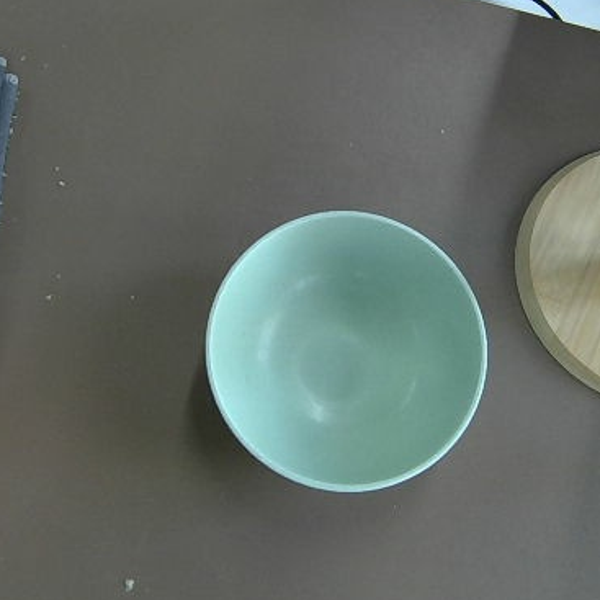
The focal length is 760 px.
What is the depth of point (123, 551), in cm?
38.8
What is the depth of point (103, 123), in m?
0.455
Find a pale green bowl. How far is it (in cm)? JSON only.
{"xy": [347, 334], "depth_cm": 40.7}
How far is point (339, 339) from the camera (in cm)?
40.6
